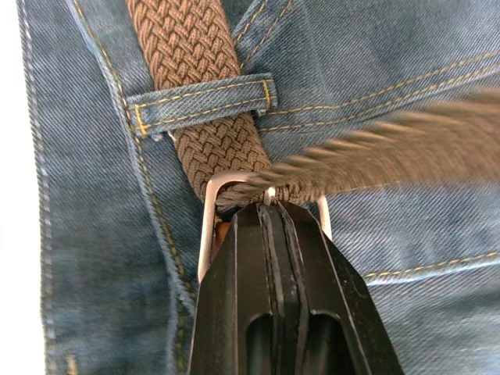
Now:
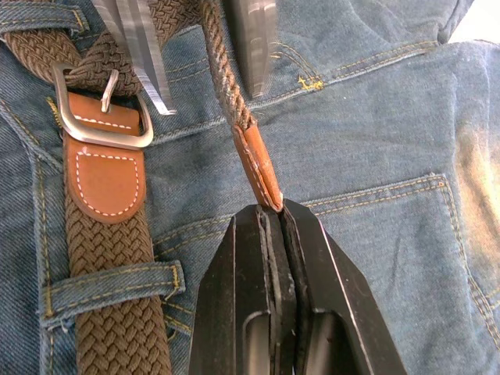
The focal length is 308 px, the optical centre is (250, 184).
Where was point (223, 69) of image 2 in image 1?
moved
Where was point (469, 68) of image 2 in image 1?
out of view
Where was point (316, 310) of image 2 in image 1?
on the gripper
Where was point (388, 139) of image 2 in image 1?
out of view
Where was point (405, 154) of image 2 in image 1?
out of view
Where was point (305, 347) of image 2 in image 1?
on the gripper
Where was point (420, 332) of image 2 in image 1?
out of view
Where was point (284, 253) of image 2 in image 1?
on the gripper
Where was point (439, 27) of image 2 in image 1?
out of view
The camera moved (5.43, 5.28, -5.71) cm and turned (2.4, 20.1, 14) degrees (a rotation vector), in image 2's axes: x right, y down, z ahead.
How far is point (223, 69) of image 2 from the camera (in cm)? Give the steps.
In image 1: it moved, so can't triangulate
Estimated depth: about 8.9 cm
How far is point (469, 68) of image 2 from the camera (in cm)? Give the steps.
In image 1: out of view, so can't triangulate
Estimated depth: about 24.5 cm
